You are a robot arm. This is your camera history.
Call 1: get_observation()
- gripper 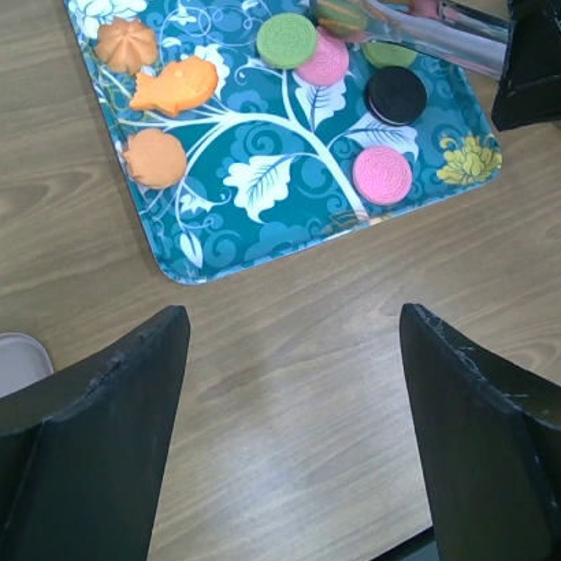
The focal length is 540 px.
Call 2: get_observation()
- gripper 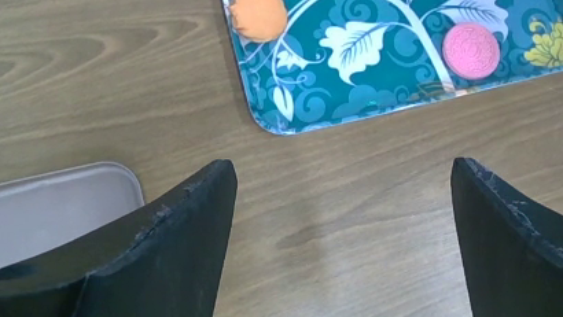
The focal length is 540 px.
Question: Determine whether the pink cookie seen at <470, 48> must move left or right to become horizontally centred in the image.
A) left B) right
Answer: A)

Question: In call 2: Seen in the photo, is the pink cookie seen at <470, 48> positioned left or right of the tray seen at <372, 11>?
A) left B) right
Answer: B)

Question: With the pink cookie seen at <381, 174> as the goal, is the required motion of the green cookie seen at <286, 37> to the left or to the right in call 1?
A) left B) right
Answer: B)

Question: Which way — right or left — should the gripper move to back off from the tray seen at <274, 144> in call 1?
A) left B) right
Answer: B)

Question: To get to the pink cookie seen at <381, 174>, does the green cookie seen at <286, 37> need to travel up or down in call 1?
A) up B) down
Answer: B)

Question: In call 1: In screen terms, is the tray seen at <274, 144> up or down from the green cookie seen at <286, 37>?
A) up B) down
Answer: B)

